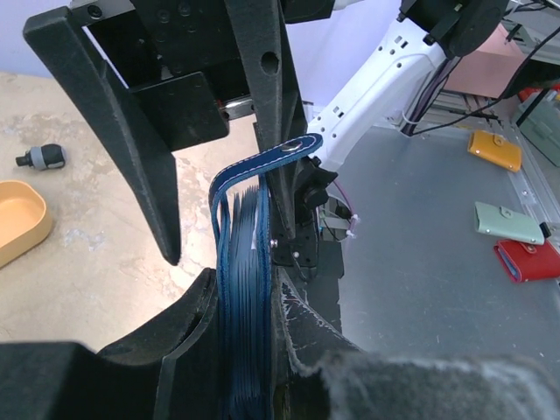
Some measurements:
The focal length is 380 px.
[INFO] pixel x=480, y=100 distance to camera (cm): 93.9
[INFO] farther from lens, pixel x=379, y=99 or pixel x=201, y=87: pixel x=379, y=99
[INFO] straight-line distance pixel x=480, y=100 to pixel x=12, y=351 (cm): 108.3
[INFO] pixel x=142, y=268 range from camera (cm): 52.8
